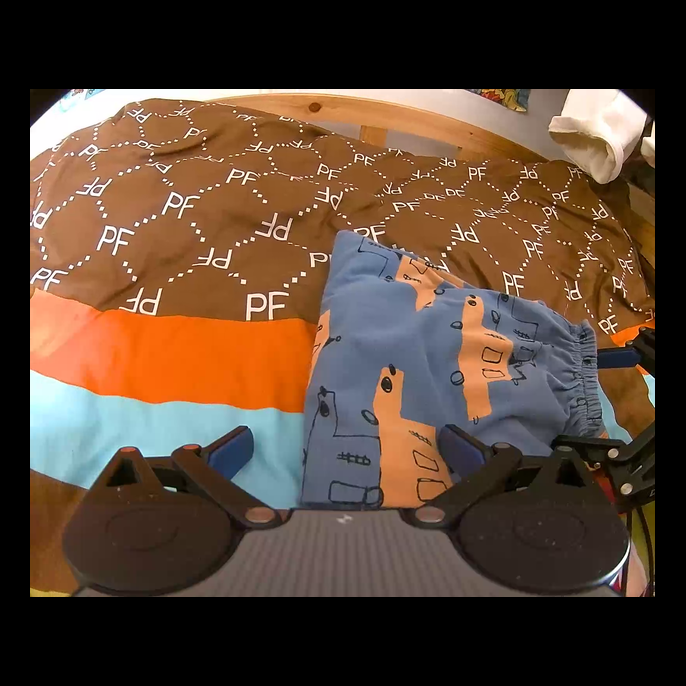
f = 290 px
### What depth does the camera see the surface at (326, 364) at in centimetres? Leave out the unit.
15.8

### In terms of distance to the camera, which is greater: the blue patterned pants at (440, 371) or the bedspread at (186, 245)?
bedspread

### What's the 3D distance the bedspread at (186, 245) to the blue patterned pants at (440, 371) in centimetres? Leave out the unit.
22.6

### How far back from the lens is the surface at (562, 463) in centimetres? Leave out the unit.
7.2

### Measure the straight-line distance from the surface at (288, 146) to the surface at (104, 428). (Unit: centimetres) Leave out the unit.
39.4

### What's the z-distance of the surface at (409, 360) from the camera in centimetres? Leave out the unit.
16.0

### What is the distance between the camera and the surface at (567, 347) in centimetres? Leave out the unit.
17.2

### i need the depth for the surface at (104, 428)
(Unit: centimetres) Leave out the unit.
12.3

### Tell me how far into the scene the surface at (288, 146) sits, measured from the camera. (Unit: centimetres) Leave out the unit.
31.7

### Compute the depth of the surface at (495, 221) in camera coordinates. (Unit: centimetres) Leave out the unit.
28.4

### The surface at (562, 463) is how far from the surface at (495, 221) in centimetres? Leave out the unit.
31.0

